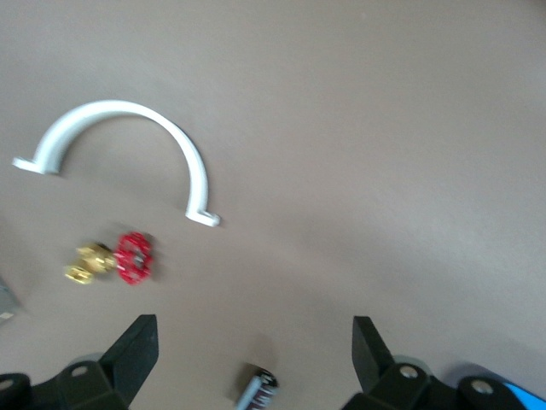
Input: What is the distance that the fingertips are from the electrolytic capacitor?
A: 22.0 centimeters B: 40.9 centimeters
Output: A
